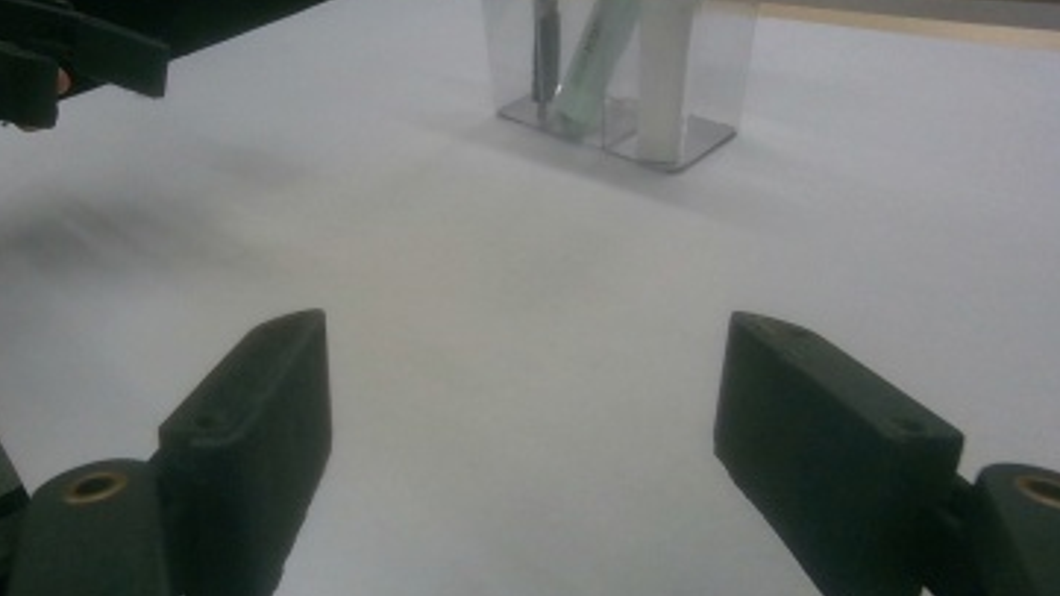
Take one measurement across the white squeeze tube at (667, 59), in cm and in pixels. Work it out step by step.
Real size ~ 2.1 cm
Edges: (640, 58), (689, 60)
Size in the image = sqrt((689 - 640)**2 + (60 - 58)**2) = 49 px
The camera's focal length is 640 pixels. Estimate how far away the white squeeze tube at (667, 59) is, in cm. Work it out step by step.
Distance = focal length * real size / size in the image = 640 * 2.1 / 49 = 27.4 cm
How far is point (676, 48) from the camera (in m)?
0.264
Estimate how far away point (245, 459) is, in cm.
6.9
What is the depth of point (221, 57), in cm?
51.5
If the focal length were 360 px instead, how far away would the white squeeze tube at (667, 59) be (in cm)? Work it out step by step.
Distance = focal length * real size / size in the image = 360 * 2.1 / 49 = 15.4 cm
